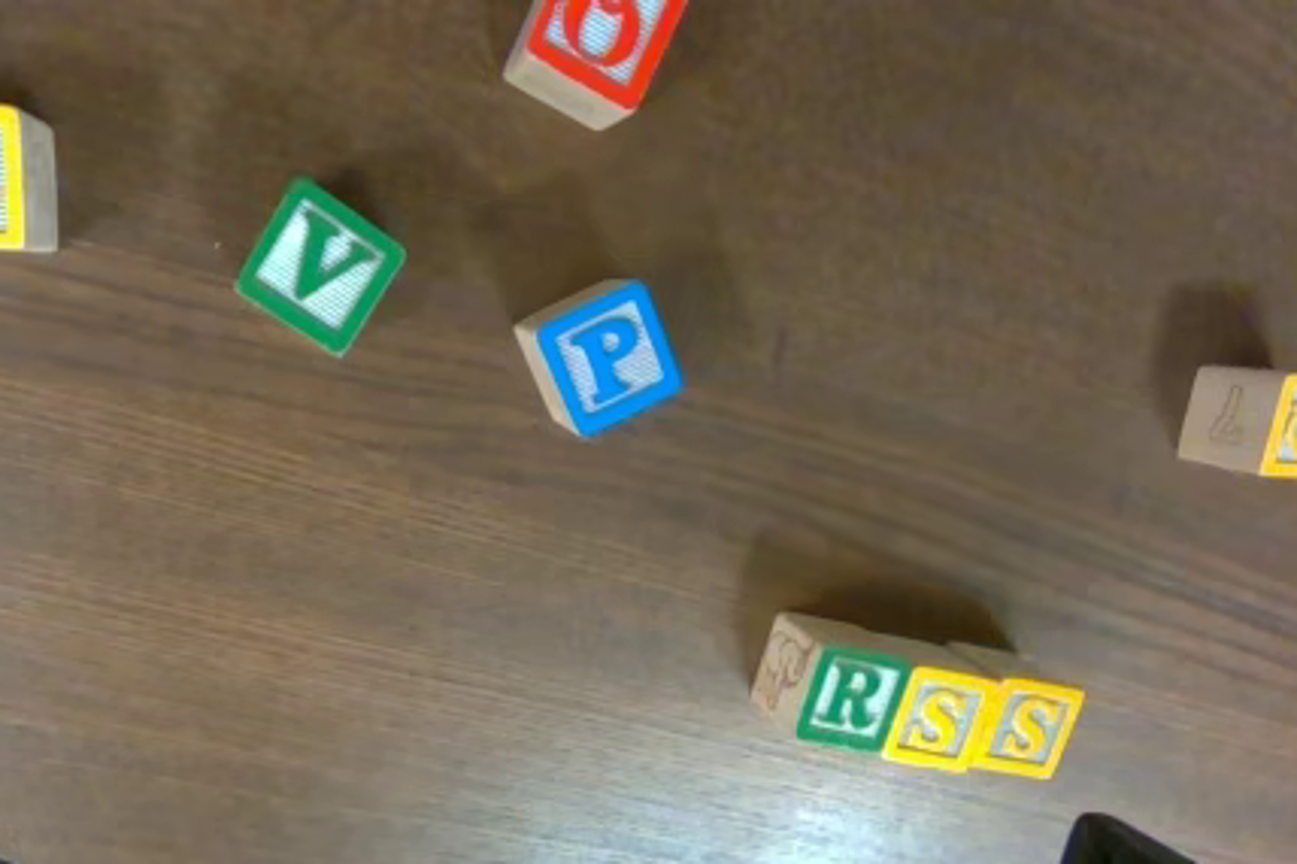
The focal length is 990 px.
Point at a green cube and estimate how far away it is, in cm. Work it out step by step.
Position in the image: (319, 271)
Opposite edges: (263, 230), (378, 304)
Apparent size = √((378 - 263)² + (304 - 230)²) = 137 px
Actual size ≈ 3.1 cm
Depth = focal length · actual size / apparent size = 990 · 3.1 / 137 = 22.4 cm
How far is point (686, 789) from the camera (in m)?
0.318
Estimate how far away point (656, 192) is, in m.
0.268
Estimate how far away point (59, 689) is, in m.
0.275
